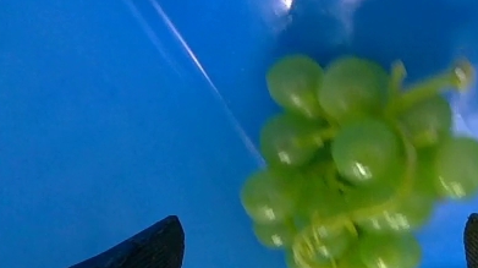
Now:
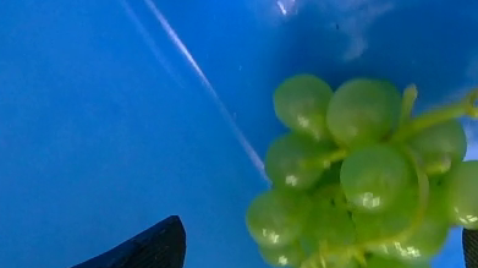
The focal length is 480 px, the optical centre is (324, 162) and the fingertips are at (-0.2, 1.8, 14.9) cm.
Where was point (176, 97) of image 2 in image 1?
[173, 84]
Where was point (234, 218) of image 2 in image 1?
[229, 204]
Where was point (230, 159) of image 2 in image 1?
[224, 147]
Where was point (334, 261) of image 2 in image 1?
[326, 235]
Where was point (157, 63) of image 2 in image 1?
[154, 51]
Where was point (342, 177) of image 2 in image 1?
[334, 152]
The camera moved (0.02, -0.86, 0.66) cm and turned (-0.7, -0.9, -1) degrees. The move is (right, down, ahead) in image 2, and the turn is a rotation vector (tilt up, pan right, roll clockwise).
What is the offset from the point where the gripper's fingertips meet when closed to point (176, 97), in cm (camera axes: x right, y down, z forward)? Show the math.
In image 1: (173, 84)
Lens distortion: small
Without the rotation = (173, 84) rotated by (0.7, 0.9, 1) degrees = (182, 76)
Disparity in y = 76 − 97 = -21 px
Pixels from centre = 76 − 162 = -86 px
Depth = (focal length × move down − pixels from centre × move ahead) / disparity = (480 × (-0.86) − (-86) × 0.66) / (-21) = (-412.8 − (-56.76)) / (-21) = -356.04 / (-21) = 17.0 cm
Right of the camera = (x − centre x) × depth / focal length = (176 − 324) × 17.0 / 480 = -5.2 cm
Down from the camera = (y − centre y) × depth / focal length = (97 − 162) × 17.0 / 480 = -2.3 cm
From the fingertips = (right, down, depth) − fingertips = (-5.2, -2.3, 17.0) − (-0.2, 1.8, 14.9) = (-5.0, -4.1, 2.1) cm
Would the fingertips close on that exact spot? no
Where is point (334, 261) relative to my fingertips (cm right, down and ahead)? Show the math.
In image 1: (326, 235)
Lens distortion: small
Without the rotation = (326, 235) rotated by (0.7, 0.9, 1) degrees = (332, 229)
Disparity in y = 229 − 261 = -32 px
Pixels from centre = 229 − 162 = 67 px
Depth = (focal length × move down − pixels from centre × move ahead) / disparity = (480 × (-0.86) − 67 × 0.66) / (-32) = (-412.8 − 44.22) / (-32) = -457.02 / (-32) = 14.3 cm
Right of the camera = (x − centre x) × depth / focal length = (334 − 324) × 14.3 / 480 = 0.3 cm
Down from the camera = (y − centre y) × depth / focal length = (261 − 162) × 14.3 / 480 = 2.9 cm
From the fingertips = (right, down, depth) − fingertips = (0.3, 2.9, 14.3) − (-0.2, 1.8, 14.9) = (0.5, 1.1, -0.6) cm
Would the fingertips close on that exact spot? yes
